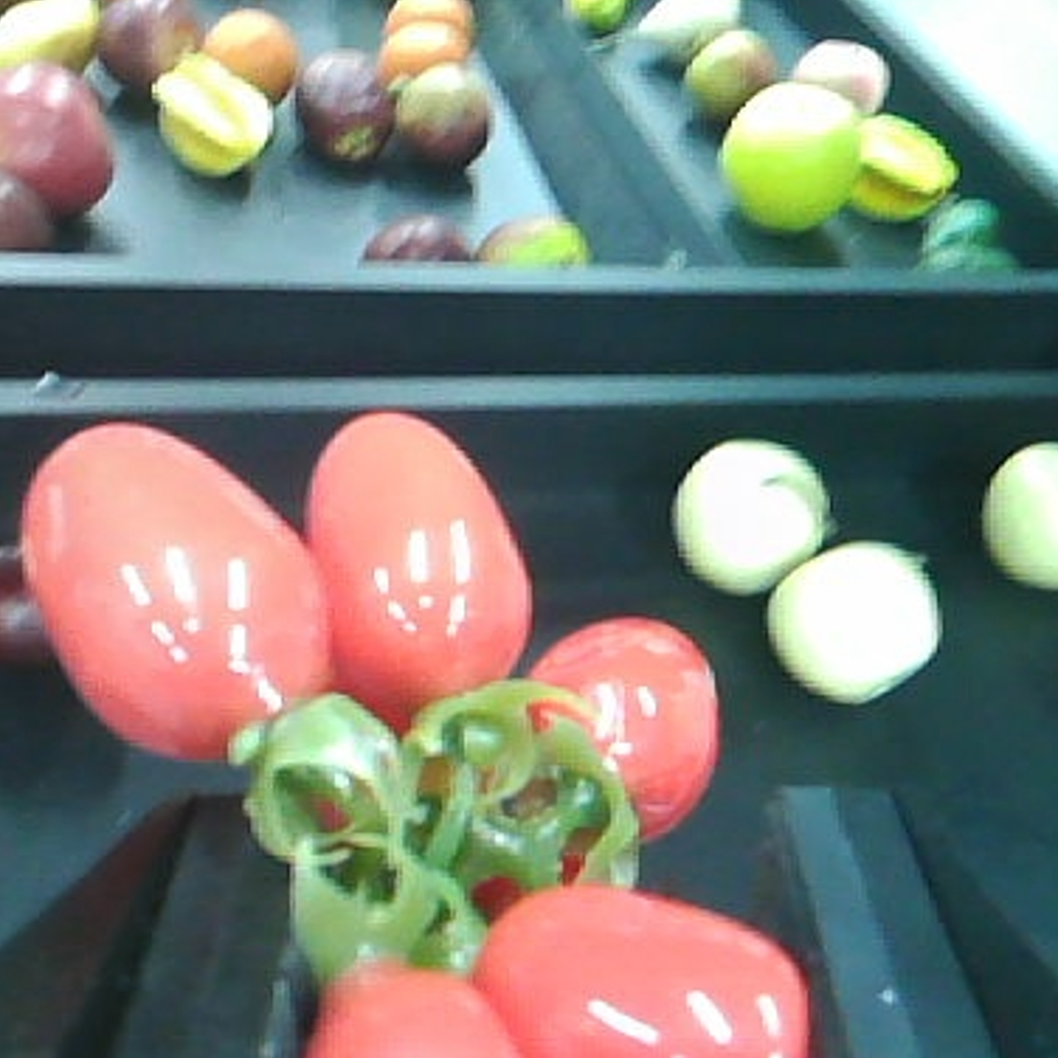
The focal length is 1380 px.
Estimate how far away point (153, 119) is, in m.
1.092
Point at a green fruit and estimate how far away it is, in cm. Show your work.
Position in the image: (789, 156)
Edge pixels: (790, 83), (790, 232)
Size in pixels = 232 - 83 = 149 px
Physical size: about 11.6 cm
Distance from the camera = focal length * physical size / size in pixels = 1380 * 11.6 / 149 = 107.4 cm
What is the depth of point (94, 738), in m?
0.641
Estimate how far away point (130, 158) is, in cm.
104.2
